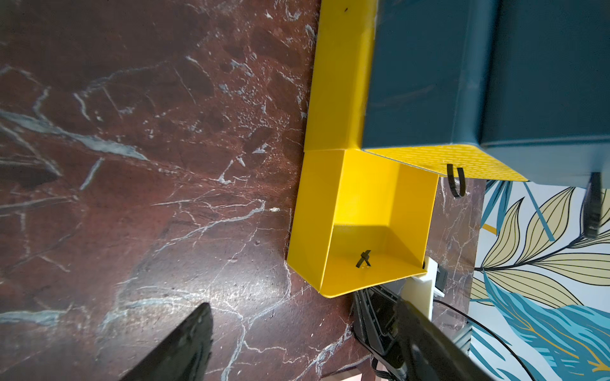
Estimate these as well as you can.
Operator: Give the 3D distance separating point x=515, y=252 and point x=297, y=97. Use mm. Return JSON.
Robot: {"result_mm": 761}
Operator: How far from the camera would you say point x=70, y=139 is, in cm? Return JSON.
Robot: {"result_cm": 12.8}
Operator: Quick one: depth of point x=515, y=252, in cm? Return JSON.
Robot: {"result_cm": 60.2}
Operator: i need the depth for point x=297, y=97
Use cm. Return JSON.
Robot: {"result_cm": 21.9}
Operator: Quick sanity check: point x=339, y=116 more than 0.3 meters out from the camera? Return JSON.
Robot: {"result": false}
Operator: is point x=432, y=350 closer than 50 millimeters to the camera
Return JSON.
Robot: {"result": false}
